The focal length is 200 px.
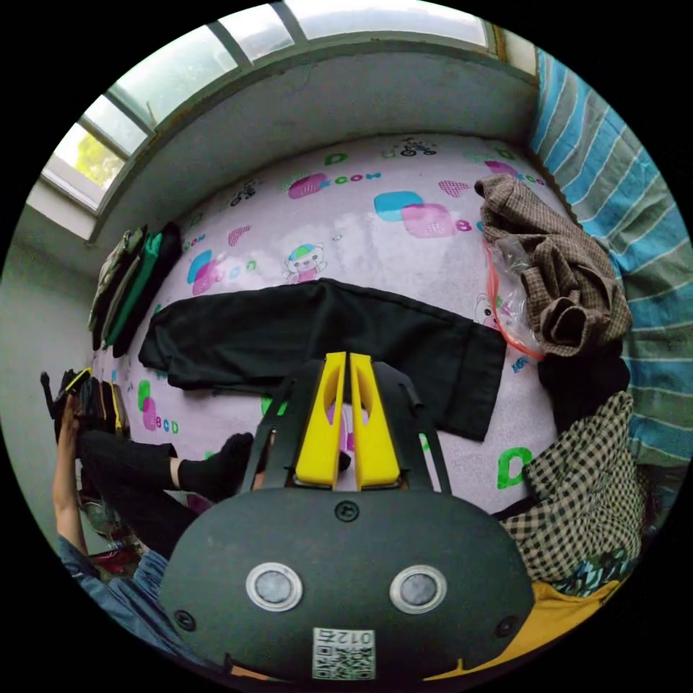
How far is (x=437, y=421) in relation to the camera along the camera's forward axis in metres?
0.318

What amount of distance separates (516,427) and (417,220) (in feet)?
1.623

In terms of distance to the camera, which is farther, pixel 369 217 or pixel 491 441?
pixel 369 217

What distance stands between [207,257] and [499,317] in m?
0.860

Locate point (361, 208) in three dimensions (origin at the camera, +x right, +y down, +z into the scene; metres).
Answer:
(0.037, -0.373, 0.445)

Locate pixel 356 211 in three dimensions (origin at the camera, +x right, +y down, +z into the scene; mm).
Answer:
(23, -361, 446)

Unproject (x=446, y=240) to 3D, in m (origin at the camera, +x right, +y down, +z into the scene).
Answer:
(0.224, -0.253, 0.381)

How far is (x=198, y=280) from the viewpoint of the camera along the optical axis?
0.546 m

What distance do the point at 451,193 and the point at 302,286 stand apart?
47.4 cm

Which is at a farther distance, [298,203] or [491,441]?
[298,203]

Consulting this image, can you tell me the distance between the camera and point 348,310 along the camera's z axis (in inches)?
14.86

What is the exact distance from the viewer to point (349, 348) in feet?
1.195

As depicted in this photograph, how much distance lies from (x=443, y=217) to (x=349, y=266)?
26.8 cm

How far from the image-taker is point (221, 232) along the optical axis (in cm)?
57.0

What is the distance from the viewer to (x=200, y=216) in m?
0.656

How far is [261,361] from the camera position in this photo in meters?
0.415

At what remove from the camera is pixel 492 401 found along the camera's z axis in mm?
303

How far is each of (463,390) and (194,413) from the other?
647 mm

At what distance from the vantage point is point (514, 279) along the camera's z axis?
0.318 m

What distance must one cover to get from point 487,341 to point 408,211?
35.8 centimetres
